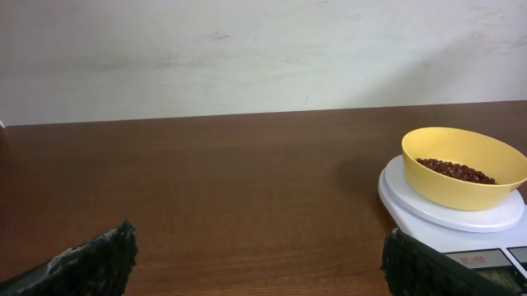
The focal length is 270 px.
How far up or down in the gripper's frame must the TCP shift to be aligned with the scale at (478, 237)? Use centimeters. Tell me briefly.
Shift 13 centimeters down.
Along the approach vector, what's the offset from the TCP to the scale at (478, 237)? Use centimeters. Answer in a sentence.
Depth-wise, along the approach, the scale at (478, 237) lies in front of the fingers by 13 centimeters.
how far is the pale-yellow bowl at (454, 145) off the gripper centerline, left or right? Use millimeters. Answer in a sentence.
Taken left-right from the claw, the pale-yellow bowl at (454, 145) is located 249 millimeters right.
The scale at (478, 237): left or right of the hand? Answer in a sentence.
Relative to the end effector, the scale at (478, 237) falls on the right.
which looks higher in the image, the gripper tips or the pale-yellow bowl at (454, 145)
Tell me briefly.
In the image, the pale-yellow bowl at (454, 145) appears higher than the gripper tips.
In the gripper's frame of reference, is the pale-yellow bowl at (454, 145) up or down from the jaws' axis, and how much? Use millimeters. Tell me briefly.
Move 76 millimeters down.
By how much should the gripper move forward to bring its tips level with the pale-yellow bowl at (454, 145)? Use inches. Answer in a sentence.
Measured along the approach axis, the fingertips are short of the pale-yellow bowl at (454, 145) by 10 inches.
